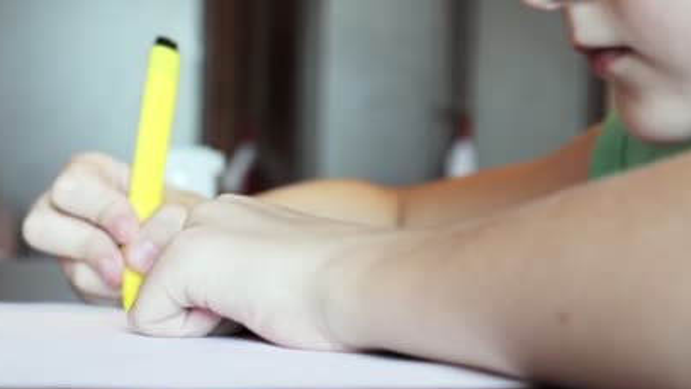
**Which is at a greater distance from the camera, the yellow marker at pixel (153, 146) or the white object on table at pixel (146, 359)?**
the yellow marker

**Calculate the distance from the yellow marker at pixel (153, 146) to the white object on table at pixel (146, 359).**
9.7 inches

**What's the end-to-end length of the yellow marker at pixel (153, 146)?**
6.1 inches

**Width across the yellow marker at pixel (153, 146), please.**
0.7 inches

